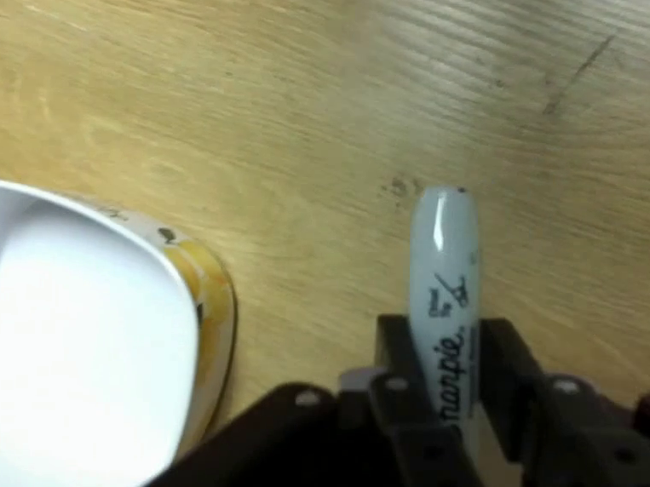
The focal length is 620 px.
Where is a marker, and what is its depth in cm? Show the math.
Position in the image: (445, 245)
Endpoints: (410, 322), (478, 322)
Span in the image = 478 − 410 = 68 px
Real span ≈ 1.7 cm
Distance from the camera = focal length × real span / span in the image = 620 × 1.7 / 68 = 15.5 cm
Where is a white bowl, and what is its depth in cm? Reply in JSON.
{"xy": [51, 400], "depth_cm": 39.5}
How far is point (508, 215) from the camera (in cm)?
30.9
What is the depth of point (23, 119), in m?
0.371
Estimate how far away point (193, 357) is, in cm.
29.2
